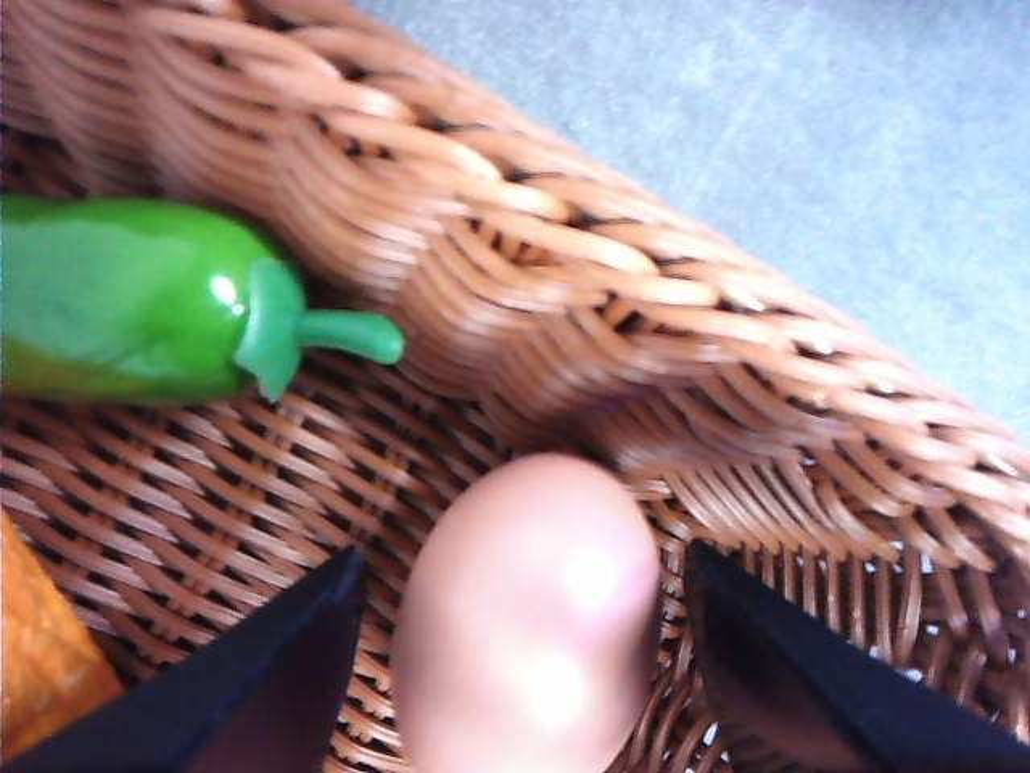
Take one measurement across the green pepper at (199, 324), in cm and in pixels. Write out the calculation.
Real size ≈ 2.8 cm
Endpoints: (197, 401), (204, 209)
Apparent size = √((204 − 197)² + (401 − 209)²) = 192 px
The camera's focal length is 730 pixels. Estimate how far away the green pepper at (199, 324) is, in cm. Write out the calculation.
Depth = focal length × real size ÷ apparent size = 730 × 2.8 ÷ 192 = 10.6 cm
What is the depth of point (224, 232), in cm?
10.6
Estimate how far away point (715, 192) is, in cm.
15.7
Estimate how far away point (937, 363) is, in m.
0.167
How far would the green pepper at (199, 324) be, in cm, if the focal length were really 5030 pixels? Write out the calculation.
Depth = focal length × real size ÷ apparent size = 5030 × 2.8 ÷ 192 = 73.4 cm
